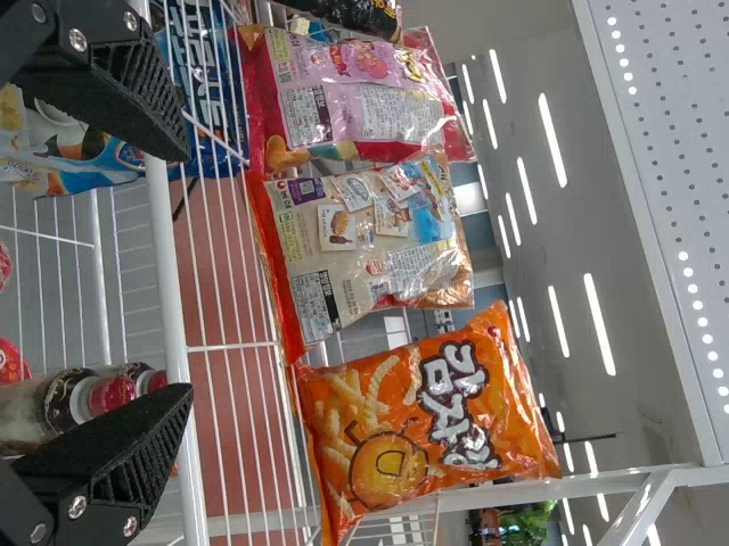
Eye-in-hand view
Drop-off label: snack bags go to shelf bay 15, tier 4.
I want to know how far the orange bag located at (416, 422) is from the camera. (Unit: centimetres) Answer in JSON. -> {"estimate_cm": 39.3}
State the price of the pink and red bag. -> can't tell from the photo
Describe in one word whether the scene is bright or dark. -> bright
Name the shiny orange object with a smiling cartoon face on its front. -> a snack bag
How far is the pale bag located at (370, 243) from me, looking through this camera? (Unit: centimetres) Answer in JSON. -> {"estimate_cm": 38.6}
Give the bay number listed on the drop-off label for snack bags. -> bay 15
